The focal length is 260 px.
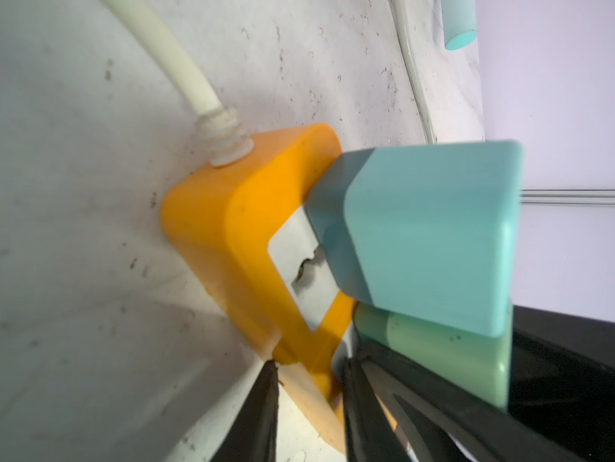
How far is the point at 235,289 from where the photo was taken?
0.070 meters

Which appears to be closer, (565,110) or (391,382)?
(391,382)

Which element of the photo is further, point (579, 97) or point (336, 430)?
point (579, 97)

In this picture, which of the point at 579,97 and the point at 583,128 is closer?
the point at 579,97

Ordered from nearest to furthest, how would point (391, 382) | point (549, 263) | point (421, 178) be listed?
point (421, 178), point (391, 382), point (549, 263)

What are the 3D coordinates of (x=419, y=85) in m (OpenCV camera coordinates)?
(0.092, -0.111, 0.208)

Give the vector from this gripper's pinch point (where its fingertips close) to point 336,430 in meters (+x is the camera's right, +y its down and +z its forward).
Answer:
(0.011, 0.028, 0.014)

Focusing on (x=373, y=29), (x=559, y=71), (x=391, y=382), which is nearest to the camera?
(x=391, y=382)

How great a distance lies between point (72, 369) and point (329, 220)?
0.226ft

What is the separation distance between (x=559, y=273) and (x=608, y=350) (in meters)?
0.826

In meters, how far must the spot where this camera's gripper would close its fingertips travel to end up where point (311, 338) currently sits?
0.024

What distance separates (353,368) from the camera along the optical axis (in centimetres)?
8.7

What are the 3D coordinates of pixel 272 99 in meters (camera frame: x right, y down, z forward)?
(-0.013, -0.046, 0.098)

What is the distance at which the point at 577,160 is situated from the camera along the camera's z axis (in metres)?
0.614

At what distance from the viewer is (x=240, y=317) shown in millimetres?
84

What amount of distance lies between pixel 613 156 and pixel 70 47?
922 millimetres

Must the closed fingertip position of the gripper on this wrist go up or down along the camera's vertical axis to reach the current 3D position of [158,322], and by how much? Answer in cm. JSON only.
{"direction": "up", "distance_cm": 2.5}

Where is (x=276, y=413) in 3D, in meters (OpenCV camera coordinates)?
(-0.010, 0.058, 0.089)

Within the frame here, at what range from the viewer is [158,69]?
68 mm

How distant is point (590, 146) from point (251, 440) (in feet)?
2.827

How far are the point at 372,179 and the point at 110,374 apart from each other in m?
0.080

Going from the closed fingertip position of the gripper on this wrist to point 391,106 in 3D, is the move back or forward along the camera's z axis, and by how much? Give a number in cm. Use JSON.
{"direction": "forward", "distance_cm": 8.8}

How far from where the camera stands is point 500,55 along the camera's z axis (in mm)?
456

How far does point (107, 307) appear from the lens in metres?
0.065

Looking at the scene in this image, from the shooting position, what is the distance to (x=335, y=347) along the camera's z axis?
3.55 inches

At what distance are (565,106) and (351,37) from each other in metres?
0.632

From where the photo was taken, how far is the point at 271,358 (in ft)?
0.310
